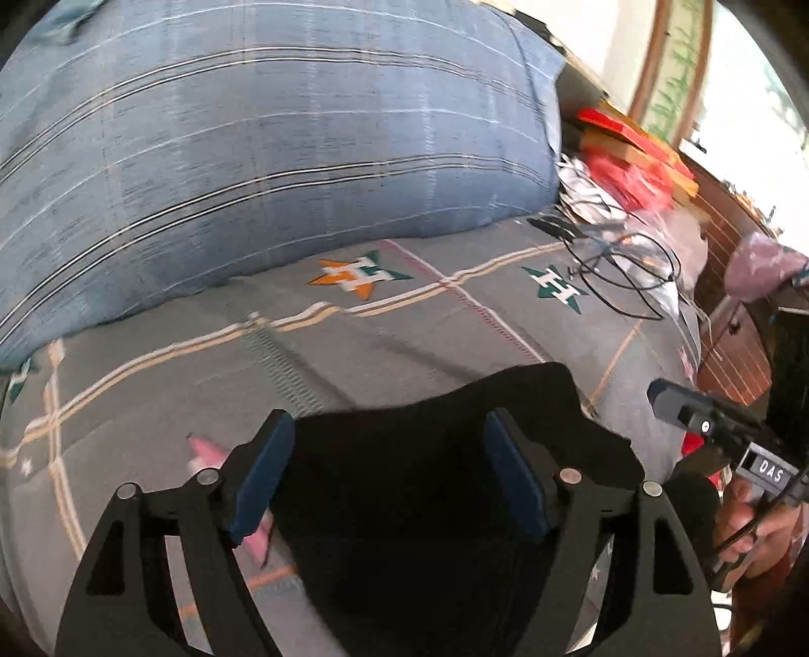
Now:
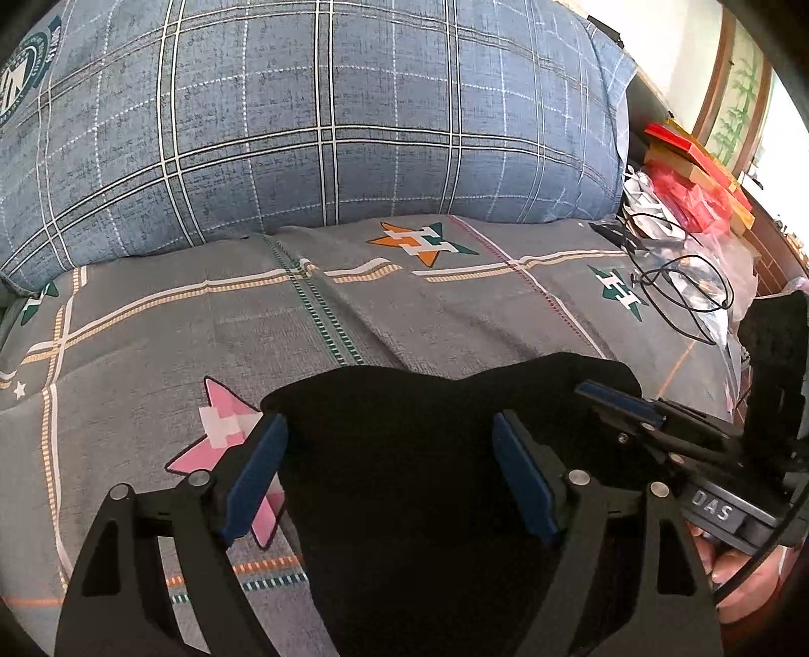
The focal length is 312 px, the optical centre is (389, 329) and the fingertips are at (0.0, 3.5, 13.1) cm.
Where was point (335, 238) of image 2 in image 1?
[278, 285]
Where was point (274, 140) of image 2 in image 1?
[212, 200]
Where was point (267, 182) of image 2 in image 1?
[210, 240]
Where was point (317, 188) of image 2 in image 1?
[256, 237]
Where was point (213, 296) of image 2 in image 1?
[180, 359]
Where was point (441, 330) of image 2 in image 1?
[382, 365]
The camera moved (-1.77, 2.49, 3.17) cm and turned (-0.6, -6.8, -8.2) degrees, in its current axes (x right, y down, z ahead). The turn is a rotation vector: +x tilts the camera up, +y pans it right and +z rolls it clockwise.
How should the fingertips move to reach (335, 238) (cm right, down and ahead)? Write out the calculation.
In image 1: (278, 285)
Lens distortion: small
Corrected for the turn = (278, 285) rotated by (0.6, 6.8, 8.2) degrees = (325, 271)
Shift in y = 271 - 238 = 33 px
Pixels from centre = 271 - 329 = -58 px
Depth = (focal length * move down - pixels from centre * move ahead) / shift = (312 * 2.49 - (-58) * 3.17) / 33 = (776.88 - (-183.86)) / 33 = 960.74 / 33 = 29.1 cm
Right of the camera ~ -5.2 cm
Down from the camera ~ -8.9 cm
Offset = (right, down, depth) - fingertips = (-5.2, -8.9, 29.1) - (0.0, 3.5, 13.1) = (-5.2, -12.4, 16.0) cm
Would the fingertips close on that exact spot? no
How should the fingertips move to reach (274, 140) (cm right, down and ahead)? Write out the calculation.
In image 1: (212, 200)
Lens distortion: too large to triangulate
Depth ~ 24.5 cm
Right of the camera ~ -11.1 cm
Down from the camera ~ -18.2 cm
Offset = (right, down, depth) - fingertips = (-11.1, -18.2, 24.5) - (0.0, 3.5, 13.1) = (-11.1, -21.7, 11.4) cm
Would the fingertips close on that exact spot? no
